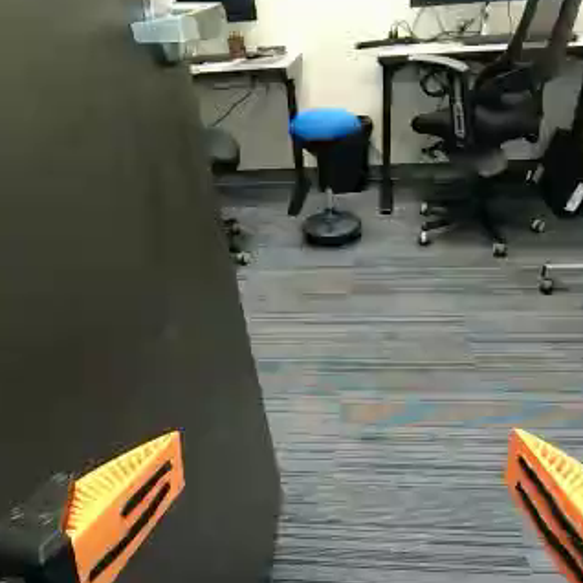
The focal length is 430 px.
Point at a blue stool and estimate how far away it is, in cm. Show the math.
Position in the image: (323, 131)
Edge pixels: (326, 109), (326, 246)
Apparent size = 246 - 109 = 137 px
True size ≈ 61.4 cm
Distance from the camera = focal length * true size / apparent size = 430 * 61.4 / 137 = 192.7 cm
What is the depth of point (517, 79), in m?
1.705
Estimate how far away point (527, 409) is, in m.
1.294
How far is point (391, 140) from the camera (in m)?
2.593
